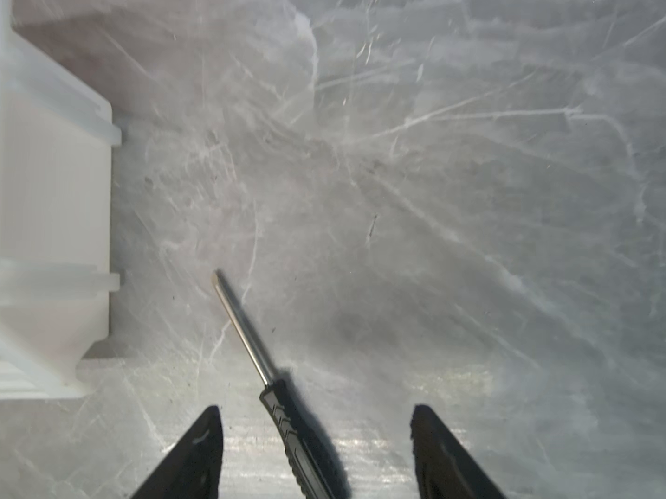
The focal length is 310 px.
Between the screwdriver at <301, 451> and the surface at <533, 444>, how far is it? ~12.0 cm
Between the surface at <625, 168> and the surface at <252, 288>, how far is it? ~21.8 cm
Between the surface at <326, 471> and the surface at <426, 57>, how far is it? ~23.1 cm
